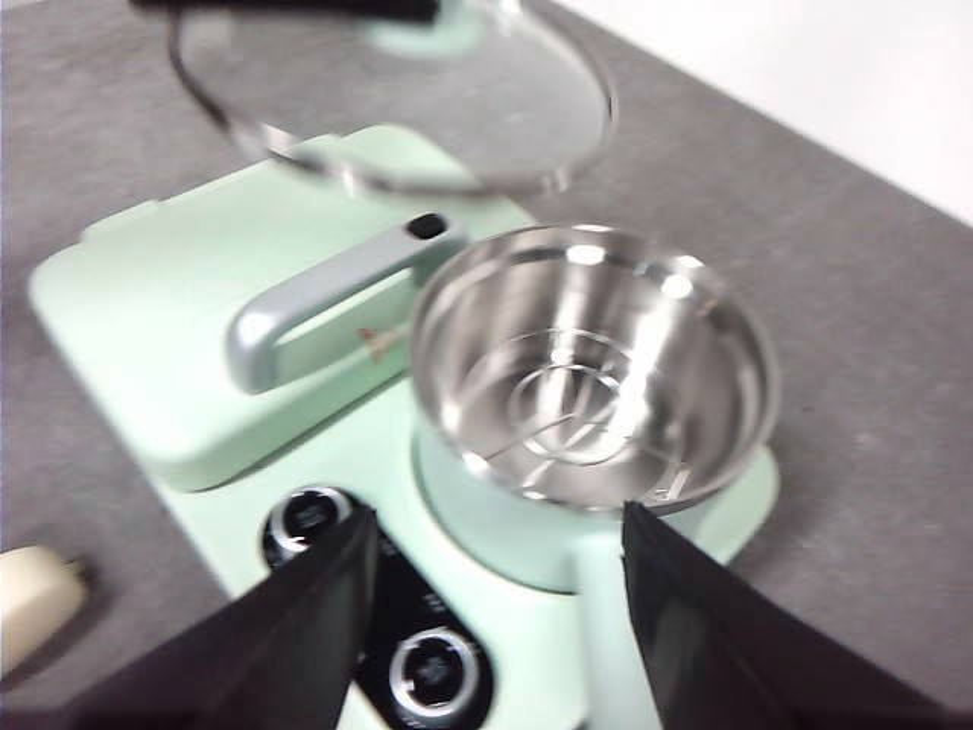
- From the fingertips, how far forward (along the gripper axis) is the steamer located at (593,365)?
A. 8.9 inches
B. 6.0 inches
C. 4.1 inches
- A
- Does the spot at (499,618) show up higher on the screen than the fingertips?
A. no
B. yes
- A
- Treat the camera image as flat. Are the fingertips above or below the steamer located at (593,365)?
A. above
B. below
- B
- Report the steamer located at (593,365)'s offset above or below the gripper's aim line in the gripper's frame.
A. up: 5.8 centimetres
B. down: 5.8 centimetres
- B
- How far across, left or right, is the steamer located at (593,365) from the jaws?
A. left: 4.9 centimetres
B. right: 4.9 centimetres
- B
